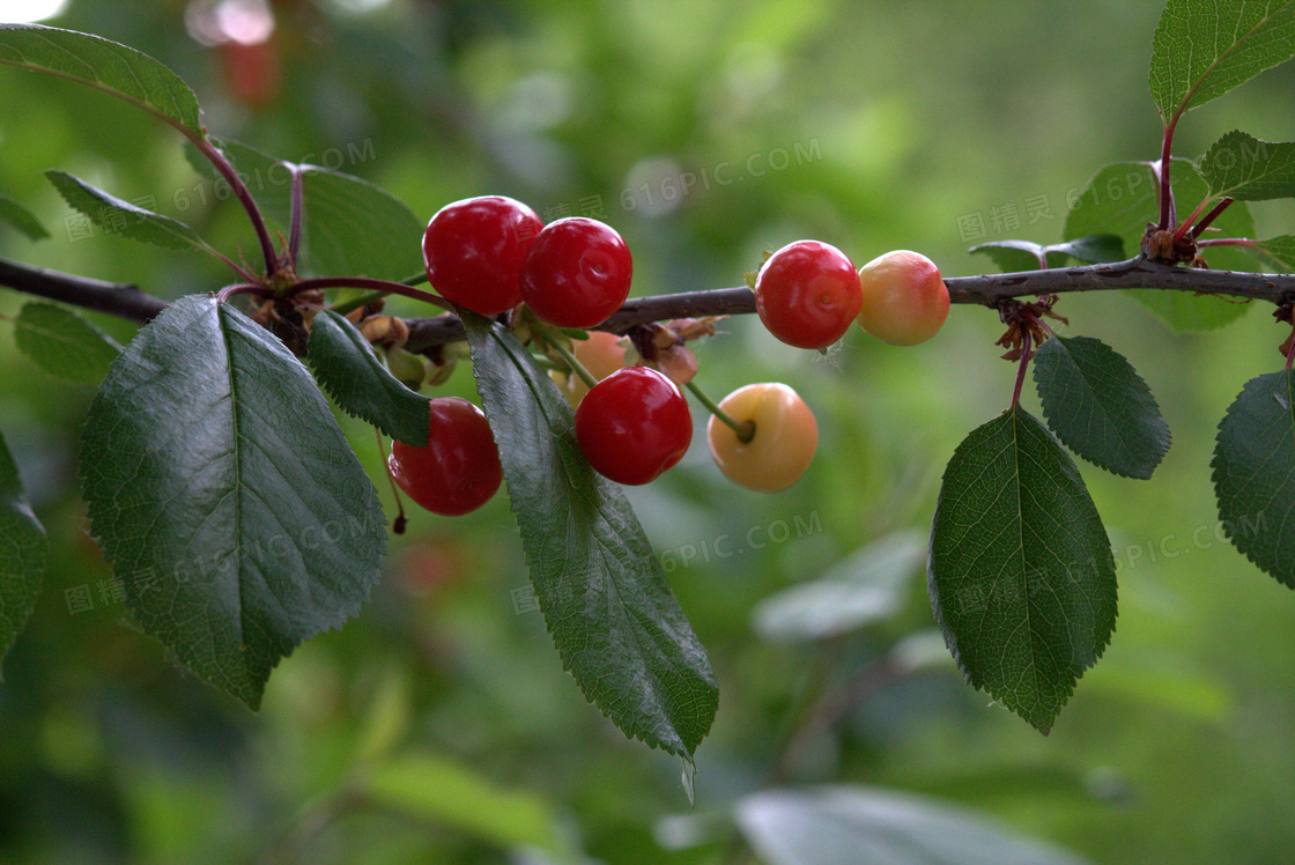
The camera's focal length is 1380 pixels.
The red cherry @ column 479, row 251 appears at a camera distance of 0.228 metres.
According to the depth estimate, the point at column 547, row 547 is 0.206 metres from the camera.
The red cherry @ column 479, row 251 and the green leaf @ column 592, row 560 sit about 0.055 metres from each other.
